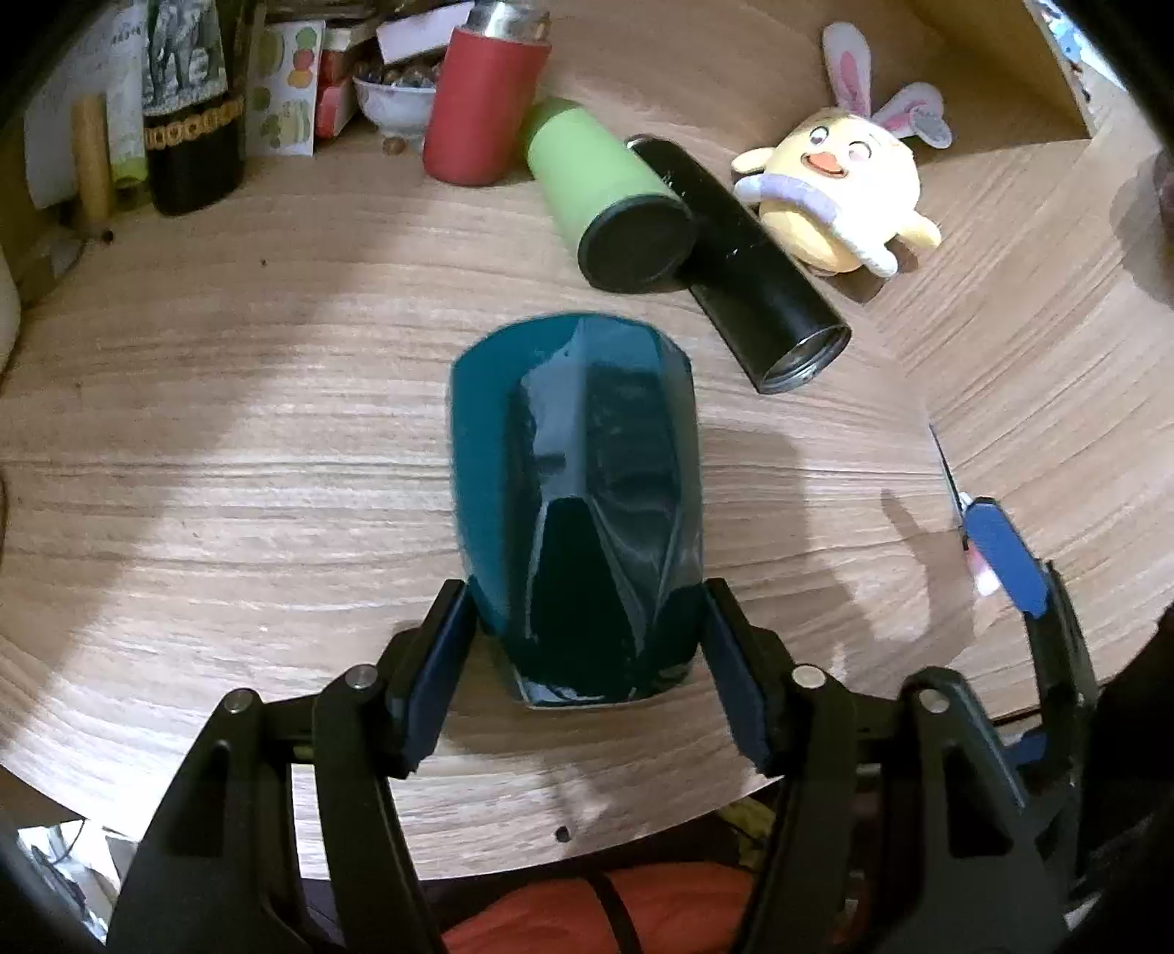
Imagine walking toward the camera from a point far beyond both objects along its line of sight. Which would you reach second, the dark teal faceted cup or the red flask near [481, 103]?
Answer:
The dark teal faceted cup
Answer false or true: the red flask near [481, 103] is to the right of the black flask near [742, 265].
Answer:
False
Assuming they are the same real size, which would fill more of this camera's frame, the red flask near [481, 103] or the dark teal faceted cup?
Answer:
The dark teal faceted cup
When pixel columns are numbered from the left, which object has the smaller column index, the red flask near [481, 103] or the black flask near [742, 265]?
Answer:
The red flask
